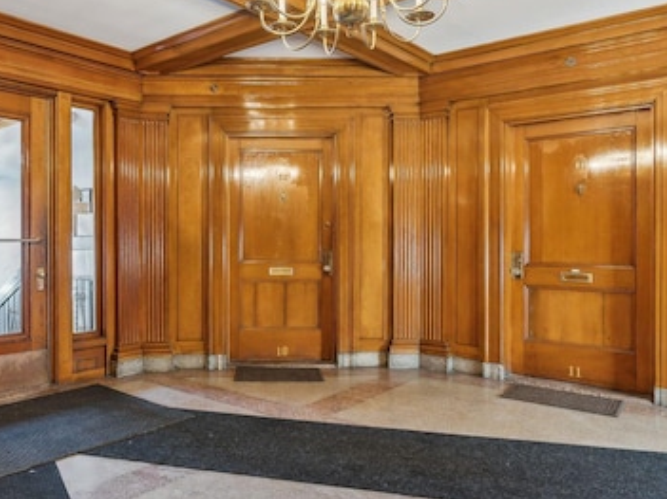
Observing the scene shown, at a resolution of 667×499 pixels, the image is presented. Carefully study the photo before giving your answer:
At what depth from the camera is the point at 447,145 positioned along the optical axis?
526 centimetres

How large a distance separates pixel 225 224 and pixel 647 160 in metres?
3.37

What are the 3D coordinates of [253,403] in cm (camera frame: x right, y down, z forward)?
(-60, 113, 412)

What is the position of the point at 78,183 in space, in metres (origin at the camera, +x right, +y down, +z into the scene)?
(-2.16, -0.56, 4.55)

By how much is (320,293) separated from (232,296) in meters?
0.81

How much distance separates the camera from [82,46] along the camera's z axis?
4.31 metres

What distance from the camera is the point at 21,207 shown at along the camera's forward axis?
414cm

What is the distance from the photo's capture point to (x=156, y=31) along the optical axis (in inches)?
164

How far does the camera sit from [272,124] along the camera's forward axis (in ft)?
16.9

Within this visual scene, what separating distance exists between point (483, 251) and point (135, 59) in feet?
11.2

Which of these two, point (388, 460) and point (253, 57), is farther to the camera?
point (253, 57)

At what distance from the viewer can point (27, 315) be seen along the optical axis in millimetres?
4205

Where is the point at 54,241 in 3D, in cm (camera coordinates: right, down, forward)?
(-225, -6, 430)

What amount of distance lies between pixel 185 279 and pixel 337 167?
5.68 ft

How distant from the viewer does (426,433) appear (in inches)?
142

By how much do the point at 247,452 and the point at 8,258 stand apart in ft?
8.07

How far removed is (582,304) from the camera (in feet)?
16.0

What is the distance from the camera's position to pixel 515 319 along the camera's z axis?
5.08m

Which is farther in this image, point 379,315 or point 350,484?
point 379,315

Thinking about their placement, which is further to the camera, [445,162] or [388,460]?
[445,162]

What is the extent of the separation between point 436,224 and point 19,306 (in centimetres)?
360
